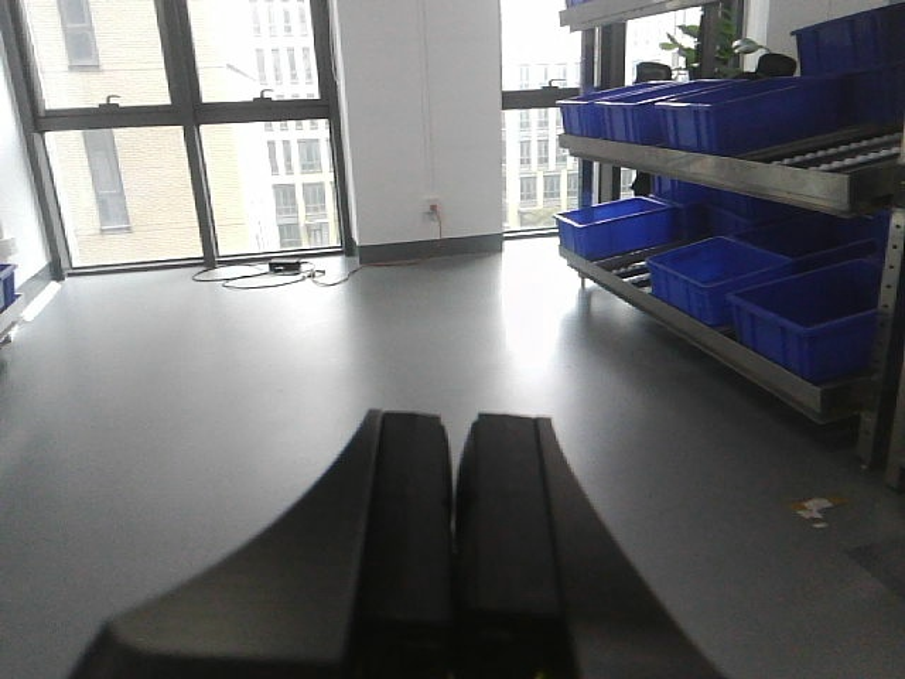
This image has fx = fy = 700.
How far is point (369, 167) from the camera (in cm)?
366.2
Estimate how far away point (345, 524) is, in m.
0.085
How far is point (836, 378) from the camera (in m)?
1.786
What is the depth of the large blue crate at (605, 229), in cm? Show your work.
Real size ≈ 49.1 cm
Opposite edges: (560, 240), (675, 213)
Apparent size = √((675 - 560)² + (240 - 213)²) = 118 px
Distance from the camera = focal length × real size / apparent size = 700 × 49.1 / 118 = 291.3 cm
